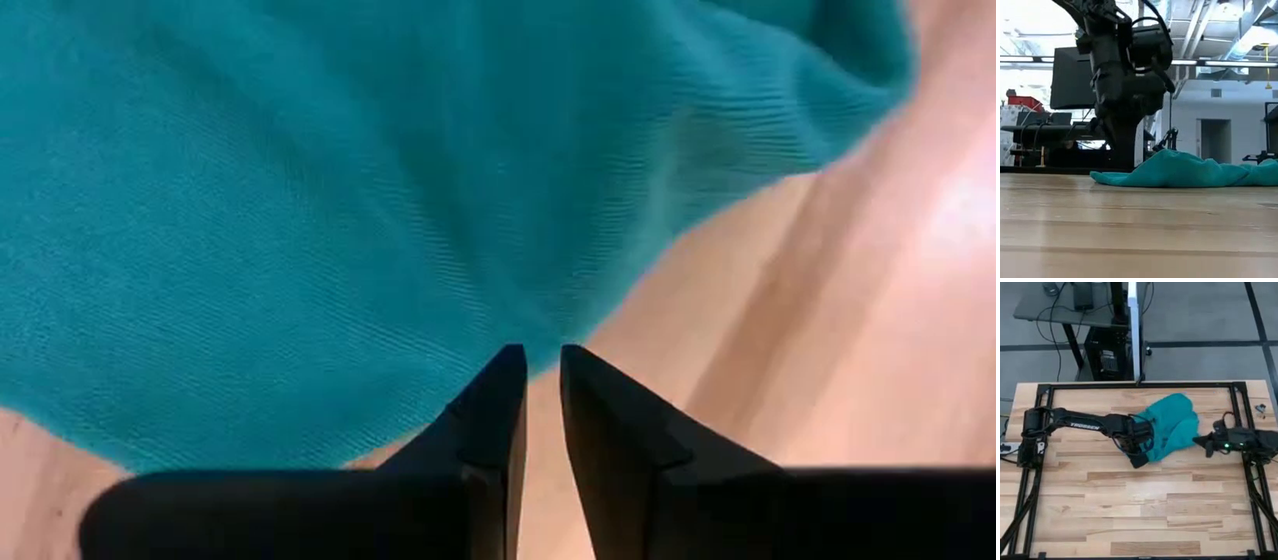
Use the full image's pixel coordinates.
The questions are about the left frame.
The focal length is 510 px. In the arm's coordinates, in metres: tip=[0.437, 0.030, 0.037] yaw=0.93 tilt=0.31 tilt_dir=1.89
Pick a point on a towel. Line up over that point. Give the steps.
Towel: pixel (359, 185)
Where the gripper would land: (513, 336)
Offset right in the image: about -0.043 m
Offset up in the image: about 0.043 m
Image right, in the arm's axes = (cos(yaw), sin(yaw)) = (cos(0.93), sin(0.93)) = (0.598, 0.802)
Image up, in the arm's axes = (-sin(yaw), cos(yaw)) = (-0.802, 0.598)
Move = offset right * image right + offset up * image up = -0.043 * (0.598, 0.802) + 0.043 * (-0.802, 0.598) = (-0.060, -0.009) m
Target = tip + move = (0.437, 0.030) + (-0.060, -0.009) = (0.377, 0.021) m
Length of the move = sqrt((-0.060)^2 + (-0.009)^2) = 0.061 m
Lined up before moving (within 0.02 m)? 0.061 >= 0.02, so no
